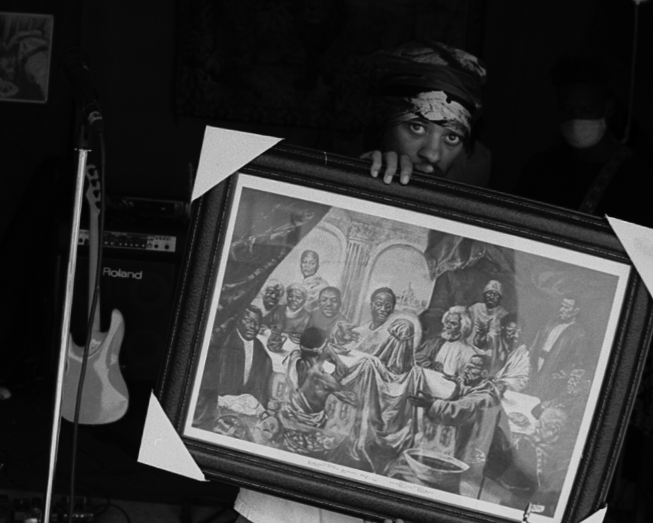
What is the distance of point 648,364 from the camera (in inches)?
152

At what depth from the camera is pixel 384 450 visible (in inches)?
66.1

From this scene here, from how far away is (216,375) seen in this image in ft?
5.46

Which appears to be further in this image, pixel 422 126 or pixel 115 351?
pixel 115 351

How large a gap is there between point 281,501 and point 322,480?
0.21m

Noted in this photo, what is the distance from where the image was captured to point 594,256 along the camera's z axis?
164 centimetres

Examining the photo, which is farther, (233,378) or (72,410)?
(72,410)

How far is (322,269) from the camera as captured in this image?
5.44 ft

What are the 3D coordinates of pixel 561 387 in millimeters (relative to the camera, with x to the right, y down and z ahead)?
(422, 226, 1655)

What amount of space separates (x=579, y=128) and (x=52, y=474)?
2.40 metres

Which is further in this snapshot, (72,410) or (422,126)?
(72,410)

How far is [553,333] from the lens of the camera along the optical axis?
165 cm

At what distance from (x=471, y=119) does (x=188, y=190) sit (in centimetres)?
308

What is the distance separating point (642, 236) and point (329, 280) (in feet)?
1.84

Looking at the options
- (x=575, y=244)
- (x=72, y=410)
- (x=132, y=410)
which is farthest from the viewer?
(x=132, y=410)

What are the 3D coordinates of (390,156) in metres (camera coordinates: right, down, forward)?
(0.12, -0.19, 1.68)

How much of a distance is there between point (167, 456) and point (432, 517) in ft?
1.61

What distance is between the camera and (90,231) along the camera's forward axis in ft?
14.4

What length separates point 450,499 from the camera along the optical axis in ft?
5.46

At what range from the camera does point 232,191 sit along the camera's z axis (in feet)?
5.32

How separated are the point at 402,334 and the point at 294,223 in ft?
0.92

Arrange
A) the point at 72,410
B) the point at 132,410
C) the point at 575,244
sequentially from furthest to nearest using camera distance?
the point at 132,410 → the point at 72,410 → the point at 575,244

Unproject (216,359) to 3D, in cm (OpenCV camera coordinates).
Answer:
(-20, 18, 166)
